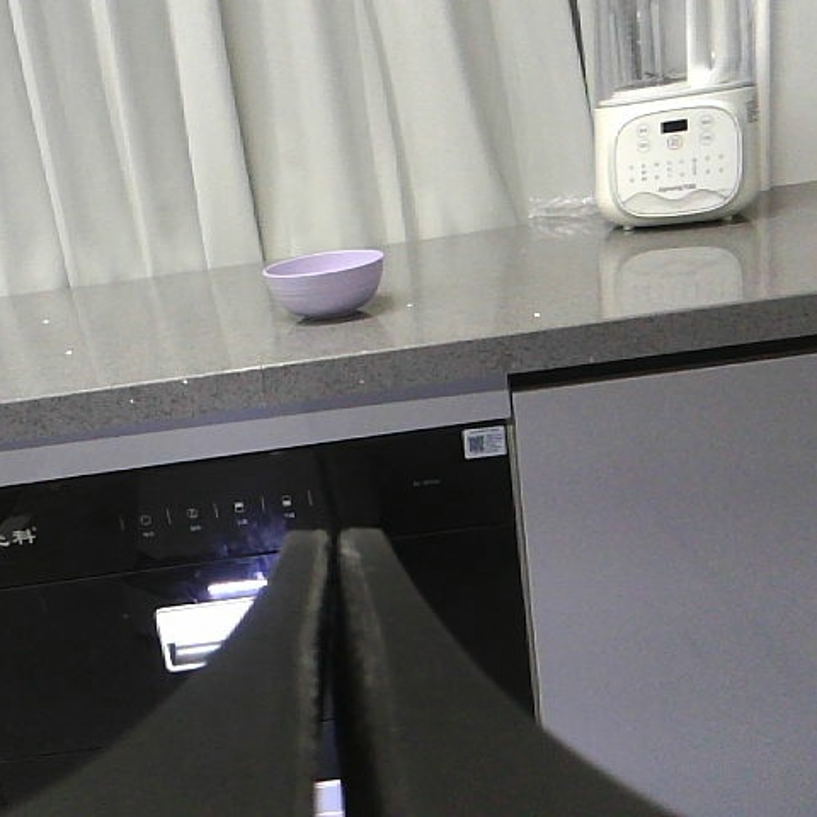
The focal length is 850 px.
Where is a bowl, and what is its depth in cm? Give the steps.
Position in the image: (324, 285)
Endpoints: (270, 288), (379, 280)
Span in pixels = sqrt((379 - 270)**2 + (288 - 280)**2) = 109 px
Physical span ~ 11.5 cm
Distance from the camera = focal length * physical span / span in pixels = 850 * 11.5 / 109 = 89.7 cm
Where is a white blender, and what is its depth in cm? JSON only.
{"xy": [671, 67], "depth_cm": 114.1}
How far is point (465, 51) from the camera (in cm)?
129.2
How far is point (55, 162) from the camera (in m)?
1.340
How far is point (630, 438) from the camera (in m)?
0.804
